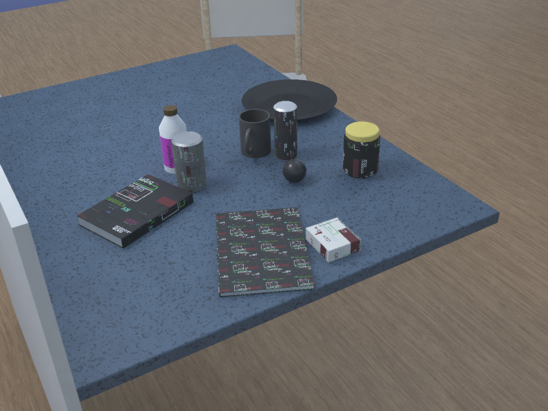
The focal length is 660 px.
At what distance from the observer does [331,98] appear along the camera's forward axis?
1793 mm

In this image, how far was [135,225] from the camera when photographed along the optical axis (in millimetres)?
1313

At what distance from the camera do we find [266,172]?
151.6 cm

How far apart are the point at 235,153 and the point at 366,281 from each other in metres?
1.019

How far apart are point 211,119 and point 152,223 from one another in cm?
49.6

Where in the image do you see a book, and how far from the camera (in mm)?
(135, 210), 1358 mm

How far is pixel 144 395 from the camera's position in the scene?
6.608 ft

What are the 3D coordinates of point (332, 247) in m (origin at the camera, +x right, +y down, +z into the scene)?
(0.109, 0.078, 1.230)

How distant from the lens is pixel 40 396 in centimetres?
202.3

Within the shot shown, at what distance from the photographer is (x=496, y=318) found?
2247 millimetres

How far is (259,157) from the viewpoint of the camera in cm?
157.1

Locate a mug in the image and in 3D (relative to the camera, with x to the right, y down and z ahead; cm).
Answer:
(255,133), at (-4.4, -16.8, 153.4)

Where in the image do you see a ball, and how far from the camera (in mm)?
(294, 170), 1440 mm

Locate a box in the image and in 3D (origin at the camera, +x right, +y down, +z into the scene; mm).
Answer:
[333, 239], at (112, 64, 1251)

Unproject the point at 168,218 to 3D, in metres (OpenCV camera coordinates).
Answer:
(-0.219, 0.026, 1.369)

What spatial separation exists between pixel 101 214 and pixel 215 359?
92.9cm

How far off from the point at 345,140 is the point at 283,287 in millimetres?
427

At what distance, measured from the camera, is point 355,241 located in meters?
1.245

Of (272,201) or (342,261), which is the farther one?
(272,201)

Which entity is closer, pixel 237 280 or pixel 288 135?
pixel 237 280
